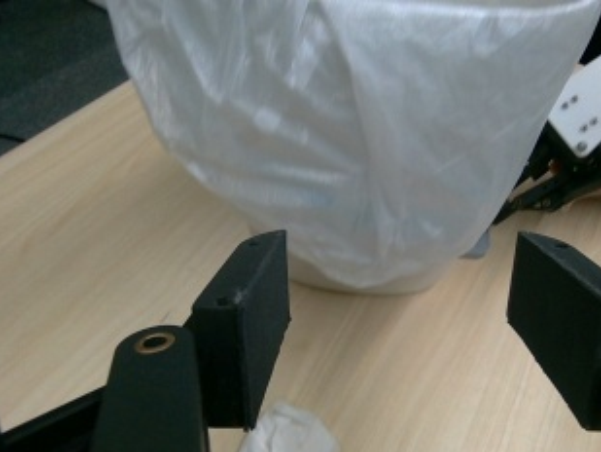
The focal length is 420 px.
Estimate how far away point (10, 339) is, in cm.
31.1
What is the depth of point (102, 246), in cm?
36.2
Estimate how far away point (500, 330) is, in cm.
34.6
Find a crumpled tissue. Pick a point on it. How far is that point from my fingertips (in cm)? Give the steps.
Where the fingertips would meet: at (399, 261), depth ≈ 11.4 cm
Crumpled tissue: at (286, 439), depth ≈ 28.6 cm
Forward = object depth - fingertip depth = 28.6 - 11.4 = 17.2 cm
Right of the fingertips ≈ -6.2 cm
Down from the fingertips ≈ 13.2 cm
Straight-line distance = √(forward² + right² + down²) = √(17.2² + (-6.2)² + 13.2²) = 22.6 cm
